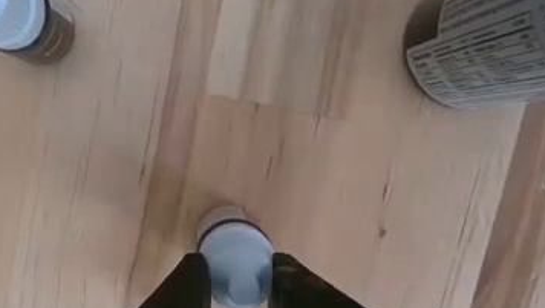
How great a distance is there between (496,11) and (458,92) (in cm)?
3.0

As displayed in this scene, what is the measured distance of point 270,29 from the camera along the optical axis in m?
0.138

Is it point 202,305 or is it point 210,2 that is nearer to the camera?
point 202,305

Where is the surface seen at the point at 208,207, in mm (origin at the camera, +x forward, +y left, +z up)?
(138, 18, -15)

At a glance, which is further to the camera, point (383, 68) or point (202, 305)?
point (383, 68)

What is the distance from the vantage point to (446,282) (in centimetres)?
14.9

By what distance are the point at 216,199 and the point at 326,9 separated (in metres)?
0.060

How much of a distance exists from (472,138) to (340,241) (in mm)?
46

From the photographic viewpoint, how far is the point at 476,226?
0.150 metres

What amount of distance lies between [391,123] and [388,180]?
0.016 m

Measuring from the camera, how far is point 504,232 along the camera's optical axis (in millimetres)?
151

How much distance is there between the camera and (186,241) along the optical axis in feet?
0.451

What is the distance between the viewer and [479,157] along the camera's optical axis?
0.488 ft

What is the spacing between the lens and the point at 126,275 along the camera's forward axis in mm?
135

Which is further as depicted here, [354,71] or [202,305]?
[354,71]

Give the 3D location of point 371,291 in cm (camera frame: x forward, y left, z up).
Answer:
(14.6, -2.8, -4.0)

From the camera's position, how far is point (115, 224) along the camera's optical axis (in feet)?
0.441

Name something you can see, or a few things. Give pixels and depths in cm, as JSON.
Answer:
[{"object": "small white-capped bottle", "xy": [233, 262], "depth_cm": 10.4}, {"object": "bigger dark bottle", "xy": [531, 25], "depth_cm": 9.2}]
